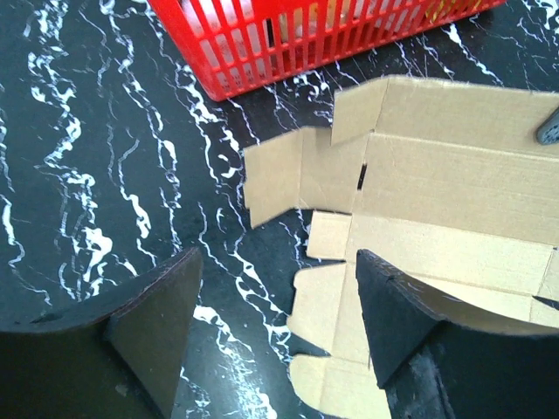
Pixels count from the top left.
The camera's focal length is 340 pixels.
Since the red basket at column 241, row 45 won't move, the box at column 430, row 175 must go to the left in the image to meet it.
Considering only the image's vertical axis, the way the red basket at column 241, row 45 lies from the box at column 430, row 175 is up.
